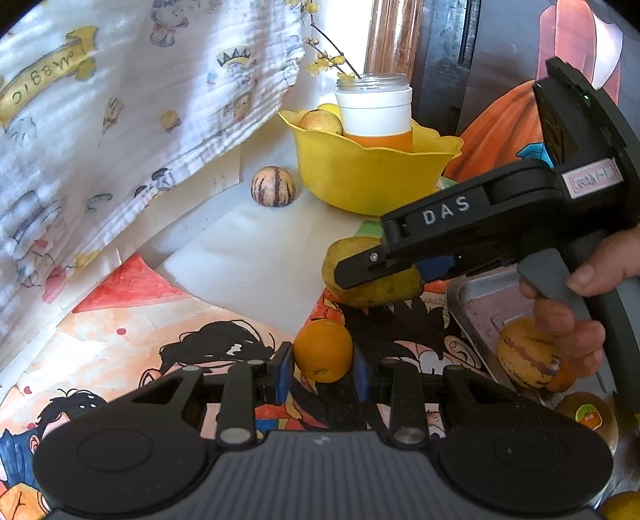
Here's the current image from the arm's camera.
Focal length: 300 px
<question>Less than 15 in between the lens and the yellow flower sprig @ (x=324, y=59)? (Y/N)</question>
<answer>Y</answer>
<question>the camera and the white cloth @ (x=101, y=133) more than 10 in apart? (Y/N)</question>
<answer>N</answer>
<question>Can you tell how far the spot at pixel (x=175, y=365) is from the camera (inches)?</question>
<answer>6.8</answer>
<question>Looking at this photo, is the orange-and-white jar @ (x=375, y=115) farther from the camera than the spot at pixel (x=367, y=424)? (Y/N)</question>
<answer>Y</answer>
